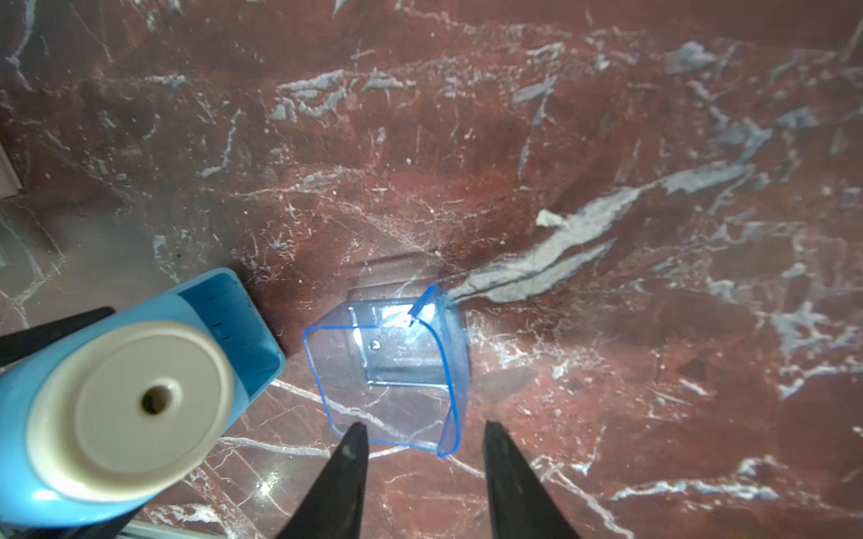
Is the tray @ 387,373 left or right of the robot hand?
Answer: left
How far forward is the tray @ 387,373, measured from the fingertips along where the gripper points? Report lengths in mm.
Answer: 48 mm
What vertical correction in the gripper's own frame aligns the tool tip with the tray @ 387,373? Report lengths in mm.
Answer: 22 mm down
